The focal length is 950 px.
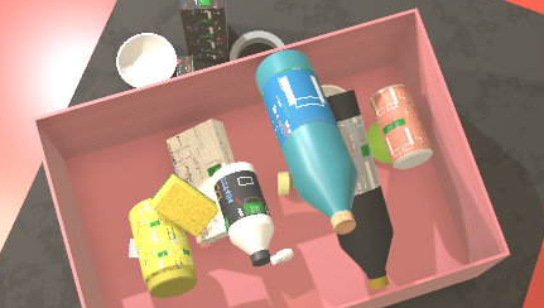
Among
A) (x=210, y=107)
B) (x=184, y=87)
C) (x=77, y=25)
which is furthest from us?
(x=77, y=25)

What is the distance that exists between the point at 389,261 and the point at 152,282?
0.41 metres

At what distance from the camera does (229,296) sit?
154.8cm

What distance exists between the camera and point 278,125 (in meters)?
1.36

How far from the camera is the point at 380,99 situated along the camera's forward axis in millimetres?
1499

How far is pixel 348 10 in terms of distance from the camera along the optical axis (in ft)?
5.55

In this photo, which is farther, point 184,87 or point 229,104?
point 229,104

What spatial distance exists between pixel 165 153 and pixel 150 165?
1.31 inches

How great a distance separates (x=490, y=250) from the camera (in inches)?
56.17

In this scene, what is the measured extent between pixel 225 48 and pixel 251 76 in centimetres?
14.0

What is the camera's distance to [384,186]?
160.2 cm

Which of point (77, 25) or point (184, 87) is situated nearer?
point (184, 87)

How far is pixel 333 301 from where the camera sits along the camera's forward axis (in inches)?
60.93

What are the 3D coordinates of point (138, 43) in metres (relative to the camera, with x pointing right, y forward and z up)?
(-0.230, 1.649, 0.190)

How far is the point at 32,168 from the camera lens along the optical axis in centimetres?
239.8

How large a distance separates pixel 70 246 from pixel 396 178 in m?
0.56

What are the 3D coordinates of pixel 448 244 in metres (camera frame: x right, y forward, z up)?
(0.295, 1.576, -0.151)
